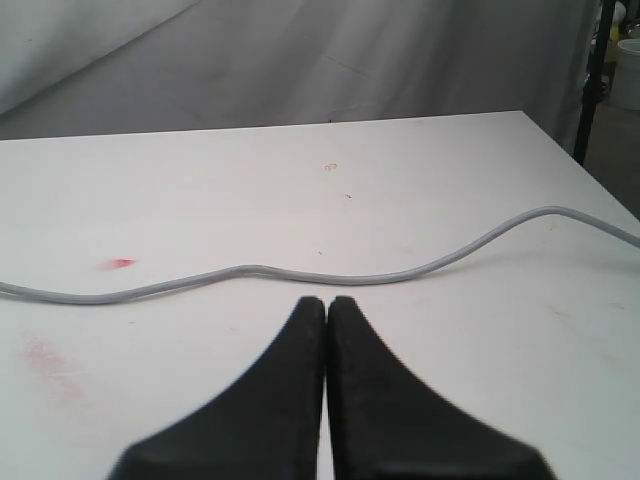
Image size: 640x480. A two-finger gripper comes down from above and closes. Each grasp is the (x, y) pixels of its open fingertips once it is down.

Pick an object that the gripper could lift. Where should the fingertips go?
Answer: [[487, 270], [498, 222]]

